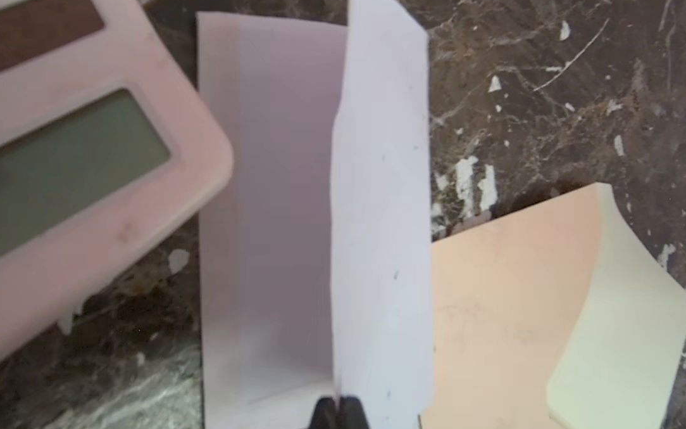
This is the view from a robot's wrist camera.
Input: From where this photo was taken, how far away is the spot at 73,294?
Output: Around 7.2 cm.
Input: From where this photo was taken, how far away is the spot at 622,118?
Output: Around 22.2 cm.
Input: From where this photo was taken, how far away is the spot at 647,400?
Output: Around 25.0 cm.
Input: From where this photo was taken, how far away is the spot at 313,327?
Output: Around 14.5 cm.
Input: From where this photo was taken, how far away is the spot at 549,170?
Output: Around 19.7 cm.
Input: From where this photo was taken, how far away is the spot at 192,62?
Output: Around 11.6 cm.
